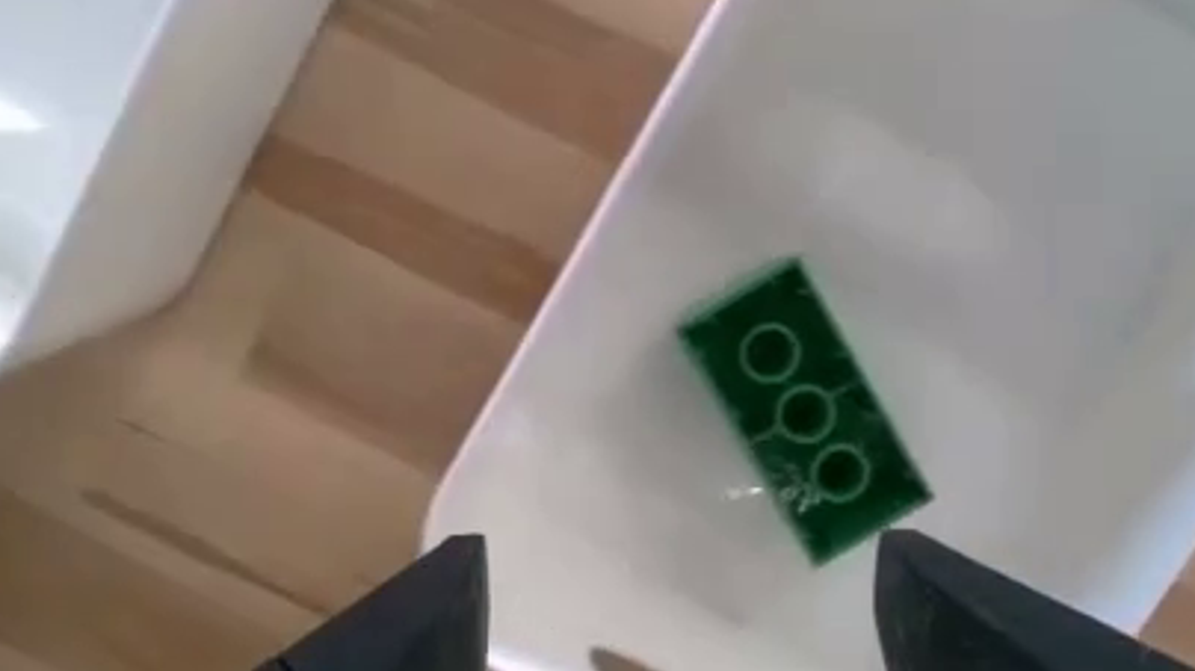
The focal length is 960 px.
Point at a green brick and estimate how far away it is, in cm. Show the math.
Location: (803, 412)
Endpoints: (747, 446), (864, 377)
Apparent span = sqrt((864 - 747)**2 + (446 - 377)**2) = 136 px
Actual span ~ 3.1 cm
Distance = focal length * actual span / apparent span = 960 * 3.1 / 136 = 21.9 cm
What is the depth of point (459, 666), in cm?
9.0
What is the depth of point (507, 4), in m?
0.23
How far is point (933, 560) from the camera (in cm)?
9.5
